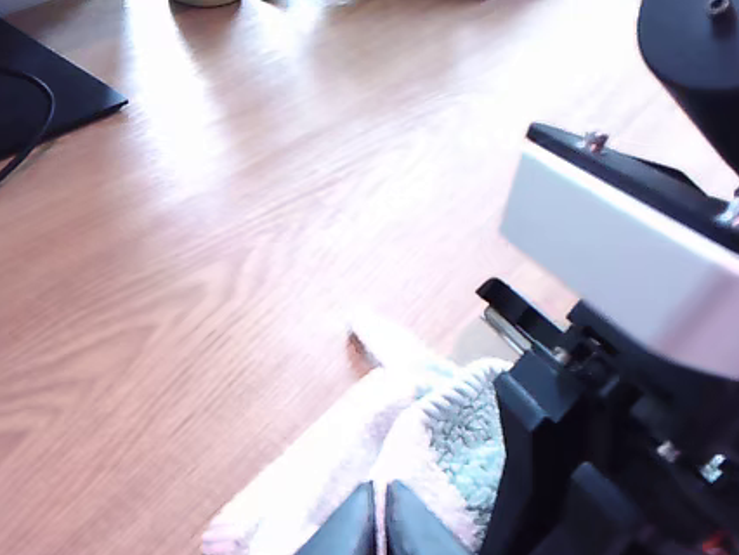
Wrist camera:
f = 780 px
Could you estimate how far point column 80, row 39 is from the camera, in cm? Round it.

The depth is 57 cm.

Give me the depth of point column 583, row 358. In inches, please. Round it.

9 in from the camera.

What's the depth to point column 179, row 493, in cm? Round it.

The depth is 29 cm.

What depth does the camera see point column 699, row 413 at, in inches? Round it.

8 in from the camera.

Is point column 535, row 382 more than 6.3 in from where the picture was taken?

yes

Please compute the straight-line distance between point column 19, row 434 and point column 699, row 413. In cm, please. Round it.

Estimated: 25 cm.

